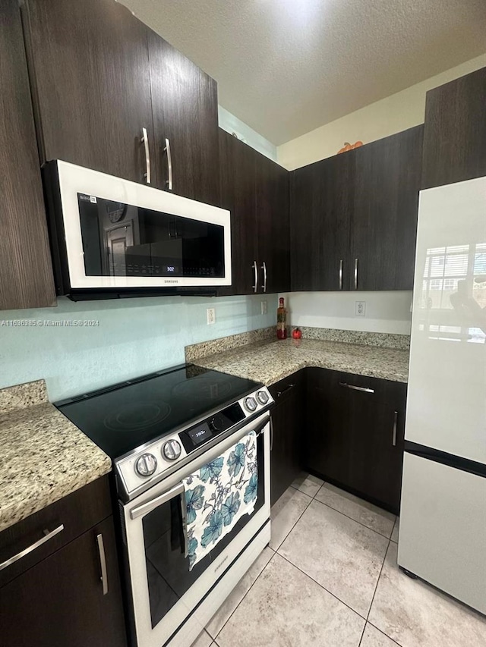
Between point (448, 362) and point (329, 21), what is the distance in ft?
5.38

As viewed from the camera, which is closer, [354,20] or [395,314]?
[354,20]

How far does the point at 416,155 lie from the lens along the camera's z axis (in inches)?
57.4

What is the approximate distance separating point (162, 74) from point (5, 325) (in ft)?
3.85

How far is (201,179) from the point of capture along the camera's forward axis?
1266mm

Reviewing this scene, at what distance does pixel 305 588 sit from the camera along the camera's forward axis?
126cm

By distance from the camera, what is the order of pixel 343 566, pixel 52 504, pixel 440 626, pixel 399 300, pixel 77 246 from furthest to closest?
pixel 399 300, pixel 343 566, pixel 440 626, pixel 77 246, pixel 52 504

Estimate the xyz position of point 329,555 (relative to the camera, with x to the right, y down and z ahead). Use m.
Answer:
(0.45, 1.22, 1.41)

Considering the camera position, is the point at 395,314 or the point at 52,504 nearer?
the point at 52,504

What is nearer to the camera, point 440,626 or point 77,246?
point 77,246

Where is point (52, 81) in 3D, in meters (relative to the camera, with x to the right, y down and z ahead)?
(-0.58, -0.73, 0.81)

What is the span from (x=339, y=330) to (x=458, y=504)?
128 centimetres

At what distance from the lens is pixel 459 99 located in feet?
3.36

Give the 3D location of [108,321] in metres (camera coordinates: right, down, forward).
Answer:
(-0.68, -0.01, 1.34)

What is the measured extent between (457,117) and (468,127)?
6 centimetres

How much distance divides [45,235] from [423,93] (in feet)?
7.36

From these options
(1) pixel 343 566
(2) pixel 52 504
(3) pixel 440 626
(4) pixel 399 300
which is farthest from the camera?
(4) pixel 399 300

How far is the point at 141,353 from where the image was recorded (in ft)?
4.91

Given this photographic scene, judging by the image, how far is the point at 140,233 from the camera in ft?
3.36

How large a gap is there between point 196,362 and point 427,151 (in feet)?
5.10

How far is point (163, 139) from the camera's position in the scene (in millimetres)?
1100

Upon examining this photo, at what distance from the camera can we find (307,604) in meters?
1.20

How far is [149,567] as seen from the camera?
864 mm
